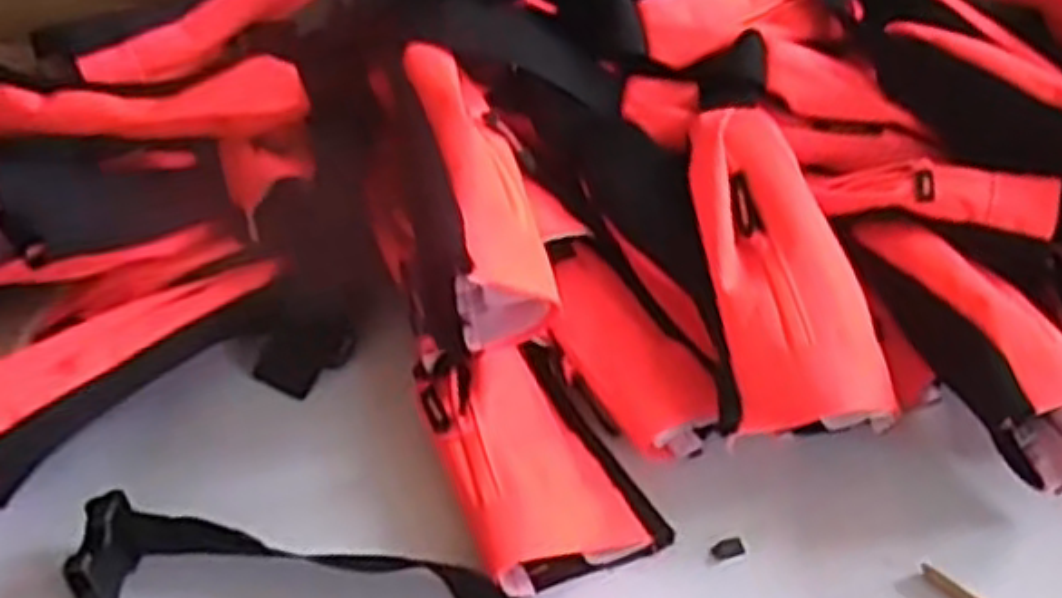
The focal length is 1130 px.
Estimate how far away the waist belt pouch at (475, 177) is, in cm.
66.5
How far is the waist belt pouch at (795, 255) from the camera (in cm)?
67.9
